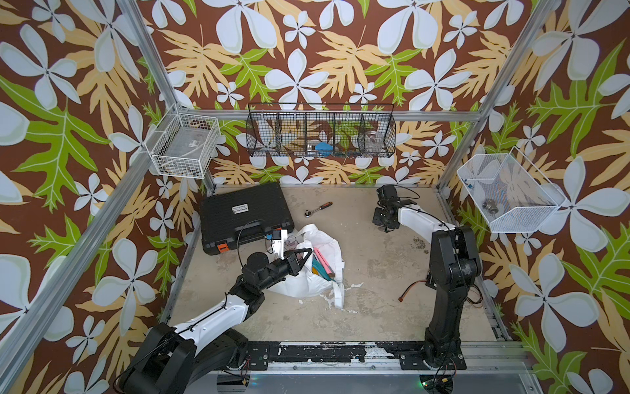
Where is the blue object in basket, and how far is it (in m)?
(325, 149), 0.961 m
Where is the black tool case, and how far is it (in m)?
(229, 219), 0.996 m
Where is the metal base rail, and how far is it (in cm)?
(280, 356), 76.7 cm
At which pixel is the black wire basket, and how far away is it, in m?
(281, 135), 1.007 m
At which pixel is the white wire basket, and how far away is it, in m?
(184, 144), 0.865 m
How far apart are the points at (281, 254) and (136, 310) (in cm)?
48.0
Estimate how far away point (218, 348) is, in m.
0.588
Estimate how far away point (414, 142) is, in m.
1.073
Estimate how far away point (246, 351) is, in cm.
68.8
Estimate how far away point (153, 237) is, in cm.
81.8
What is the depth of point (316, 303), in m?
0.865
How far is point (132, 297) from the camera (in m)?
0.723
